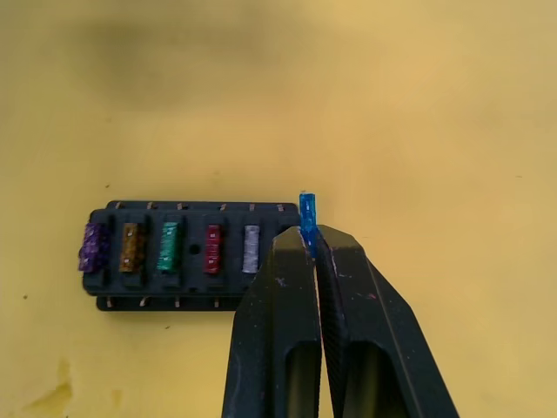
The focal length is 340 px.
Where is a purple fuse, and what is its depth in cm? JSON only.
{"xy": [93, 252], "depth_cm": 14.0}
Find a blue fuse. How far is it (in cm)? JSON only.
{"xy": [308, 228], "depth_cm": 9.8}
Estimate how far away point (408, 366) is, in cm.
5.8
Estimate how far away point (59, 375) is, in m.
0.16
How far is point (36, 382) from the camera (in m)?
0.16
